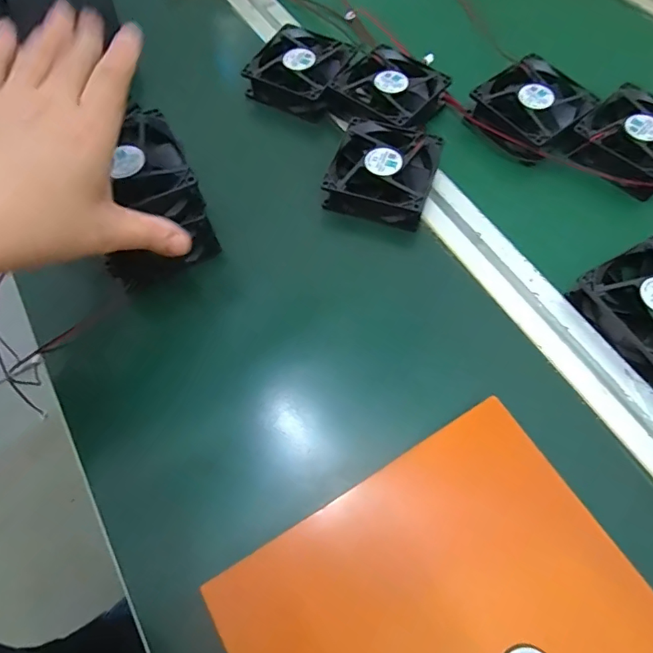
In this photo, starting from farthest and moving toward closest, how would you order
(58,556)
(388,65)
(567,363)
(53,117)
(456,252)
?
(58,556) → (388,65) → (456,252) → (567,363) → (53,117)

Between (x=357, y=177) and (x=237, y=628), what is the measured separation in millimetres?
308

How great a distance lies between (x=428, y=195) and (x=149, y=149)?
0.704ft

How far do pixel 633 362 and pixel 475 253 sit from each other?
13.0 cm

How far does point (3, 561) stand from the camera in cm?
84.9

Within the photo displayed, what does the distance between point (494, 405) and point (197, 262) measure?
24.0cm

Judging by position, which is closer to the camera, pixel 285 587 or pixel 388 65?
pixel 285 587

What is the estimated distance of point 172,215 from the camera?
32.1 cm

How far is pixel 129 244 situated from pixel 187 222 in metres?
0.060

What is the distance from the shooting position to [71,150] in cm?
23.4

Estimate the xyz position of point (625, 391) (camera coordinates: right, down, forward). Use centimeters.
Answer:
(19.7, 4.3, 31.4)

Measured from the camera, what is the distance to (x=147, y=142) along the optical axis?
32.7 centimetres

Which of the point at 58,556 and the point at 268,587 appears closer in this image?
the point at 268,587

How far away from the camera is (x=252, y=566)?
0.841ft

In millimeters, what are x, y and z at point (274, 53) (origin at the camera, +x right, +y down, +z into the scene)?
(-48, -251, 438)

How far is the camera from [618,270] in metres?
0.356

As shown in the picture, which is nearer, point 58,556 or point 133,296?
point 133,296

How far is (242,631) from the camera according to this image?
24.2 cm

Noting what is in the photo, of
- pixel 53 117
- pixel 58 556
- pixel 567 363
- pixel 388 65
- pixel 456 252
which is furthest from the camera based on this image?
pixel 58 556

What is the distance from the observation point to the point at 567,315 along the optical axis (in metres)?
0.340

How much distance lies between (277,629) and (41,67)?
0.323 metres

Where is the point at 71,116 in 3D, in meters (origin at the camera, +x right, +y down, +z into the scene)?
(-0.131, -0.108, 0.245)

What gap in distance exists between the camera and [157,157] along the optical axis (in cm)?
32.4
